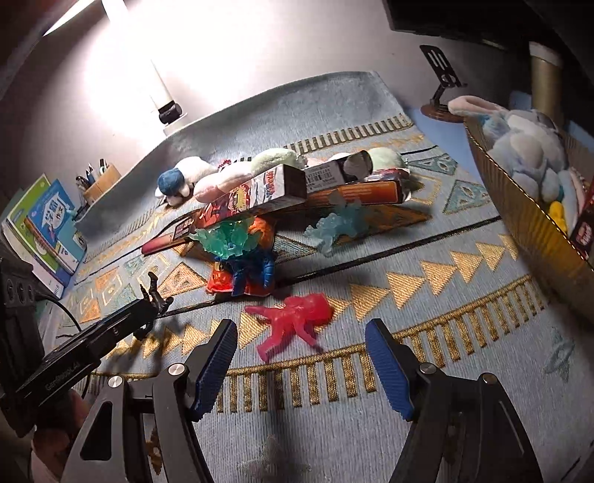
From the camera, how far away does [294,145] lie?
0.29m

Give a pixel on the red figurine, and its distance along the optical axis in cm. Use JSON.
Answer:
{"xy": [293, 320], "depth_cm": 13.2}

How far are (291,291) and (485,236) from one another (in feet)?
0.53

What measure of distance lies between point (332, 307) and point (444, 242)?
9.7 cm

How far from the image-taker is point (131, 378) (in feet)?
0.49

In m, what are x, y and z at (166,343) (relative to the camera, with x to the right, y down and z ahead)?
(-0.114, 0.070, 0.163)

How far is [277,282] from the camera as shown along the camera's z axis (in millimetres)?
170

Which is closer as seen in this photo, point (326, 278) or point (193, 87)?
point (326, 278)

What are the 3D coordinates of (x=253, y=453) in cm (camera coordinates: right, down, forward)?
(-2.7, 11.3, 9.7)

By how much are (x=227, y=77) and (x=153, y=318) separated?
1.191 ft

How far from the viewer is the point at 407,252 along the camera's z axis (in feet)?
0.50

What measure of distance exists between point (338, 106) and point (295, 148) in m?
0.09

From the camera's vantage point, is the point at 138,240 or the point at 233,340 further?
the point at 138,240

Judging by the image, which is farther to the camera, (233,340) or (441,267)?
(441,267)

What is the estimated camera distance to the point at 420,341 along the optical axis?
11.3 cm

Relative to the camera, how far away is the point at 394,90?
0.971 ft

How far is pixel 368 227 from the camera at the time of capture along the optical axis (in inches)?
6.84

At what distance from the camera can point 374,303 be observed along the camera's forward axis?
0.14 metres
